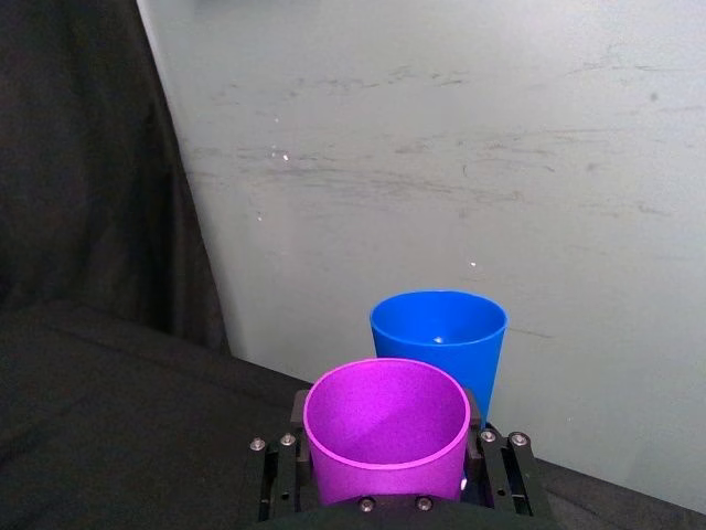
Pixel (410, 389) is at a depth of 15.8 cm.
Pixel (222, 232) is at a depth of 88.6 cm.
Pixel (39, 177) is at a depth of 66.1 cm.
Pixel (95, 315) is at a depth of 64.1 cm.
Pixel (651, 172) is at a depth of 44.8 cm.
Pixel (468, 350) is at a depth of 19.0 cm.
